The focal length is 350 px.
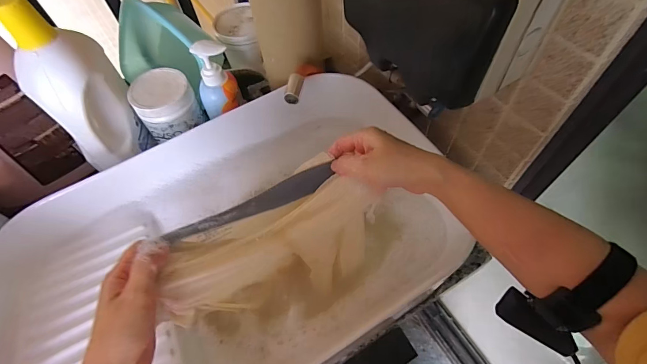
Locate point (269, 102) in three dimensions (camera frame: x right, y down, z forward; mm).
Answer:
(-95, -139, 605)

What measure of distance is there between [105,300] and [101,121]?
0.336 m

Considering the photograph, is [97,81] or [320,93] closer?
[97,81]

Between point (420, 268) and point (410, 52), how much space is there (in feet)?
0.921

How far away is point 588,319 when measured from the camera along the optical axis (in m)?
0.291

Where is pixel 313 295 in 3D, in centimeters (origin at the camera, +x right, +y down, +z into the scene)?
(-1.4, 15.8, 48.3)

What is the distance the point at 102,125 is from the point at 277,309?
1.262 feet

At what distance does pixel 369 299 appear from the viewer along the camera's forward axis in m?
0.439

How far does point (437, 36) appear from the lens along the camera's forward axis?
0.325 metres

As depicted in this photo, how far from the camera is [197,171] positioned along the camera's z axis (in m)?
0.578

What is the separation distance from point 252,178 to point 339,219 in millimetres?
247

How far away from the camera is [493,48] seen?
0.985ft

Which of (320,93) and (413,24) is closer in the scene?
(413,24)

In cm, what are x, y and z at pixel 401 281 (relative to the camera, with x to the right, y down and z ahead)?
(10.4, 13.3, 46.2)

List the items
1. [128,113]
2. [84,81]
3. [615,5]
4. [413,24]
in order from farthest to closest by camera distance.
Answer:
1. [128,113]
2. [84,81]
3. [413,24]
4. [615,5]

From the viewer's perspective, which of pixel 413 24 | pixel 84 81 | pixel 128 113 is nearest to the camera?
pixel 413 24

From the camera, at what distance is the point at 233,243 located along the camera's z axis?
366 mm

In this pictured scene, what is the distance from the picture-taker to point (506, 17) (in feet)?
0.907

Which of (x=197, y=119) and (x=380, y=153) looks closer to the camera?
(x=380, y=153)

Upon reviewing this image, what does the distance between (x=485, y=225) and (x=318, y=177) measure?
18.7 cm

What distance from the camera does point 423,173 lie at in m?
0.346

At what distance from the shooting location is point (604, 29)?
287 mm

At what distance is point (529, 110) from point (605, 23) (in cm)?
11.5
